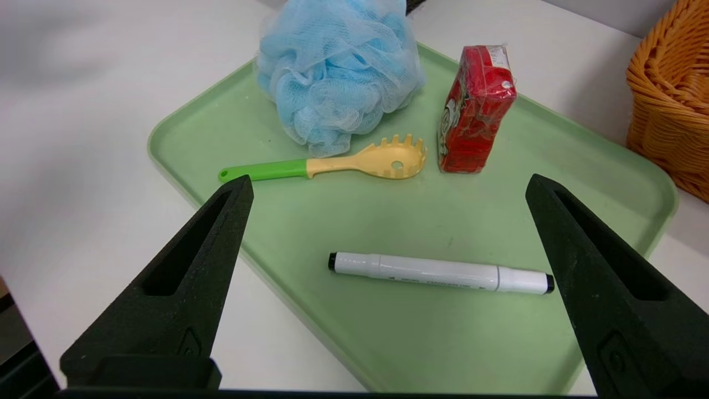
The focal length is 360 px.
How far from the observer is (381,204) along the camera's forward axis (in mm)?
291

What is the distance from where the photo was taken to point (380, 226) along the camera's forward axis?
28.1cm

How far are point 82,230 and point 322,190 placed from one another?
8.07 inches

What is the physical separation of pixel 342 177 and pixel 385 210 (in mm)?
49

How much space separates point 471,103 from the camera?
0.231m

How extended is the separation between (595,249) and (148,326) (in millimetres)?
97

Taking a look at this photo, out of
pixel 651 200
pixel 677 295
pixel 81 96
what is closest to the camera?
pixel 677 295

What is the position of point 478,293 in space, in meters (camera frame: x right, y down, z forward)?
(0.085, 0.063, 0.249)

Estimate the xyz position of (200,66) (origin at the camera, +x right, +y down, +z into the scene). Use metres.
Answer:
(-0.174, -0.151, 0.398)

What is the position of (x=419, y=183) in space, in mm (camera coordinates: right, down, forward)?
(51, -16, 299)

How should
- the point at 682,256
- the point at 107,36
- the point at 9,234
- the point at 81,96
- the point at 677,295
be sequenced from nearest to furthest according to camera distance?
the point at 677,295 < the point at 682,256 < the point at 9,234 < the point at 81,96 < the point at 107,36

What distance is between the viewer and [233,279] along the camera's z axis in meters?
0.271

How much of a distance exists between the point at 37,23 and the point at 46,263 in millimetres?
370

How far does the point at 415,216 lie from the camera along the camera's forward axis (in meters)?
0.283

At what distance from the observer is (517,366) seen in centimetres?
22.5

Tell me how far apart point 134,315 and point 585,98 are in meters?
0.391

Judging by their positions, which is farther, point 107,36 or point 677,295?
point 107,36

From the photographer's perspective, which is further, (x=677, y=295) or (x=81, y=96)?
(x=81, y=96)

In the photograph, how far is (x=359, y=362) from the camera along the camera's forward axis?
0.233m

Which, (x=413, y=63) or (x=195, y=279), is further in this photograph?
(x=413, y=63)

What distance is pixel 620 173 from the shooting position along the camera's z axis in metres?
0.288

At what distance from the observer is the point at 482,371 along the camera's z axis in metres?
0.225

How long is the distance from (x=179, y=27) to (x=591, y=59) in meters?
0.469
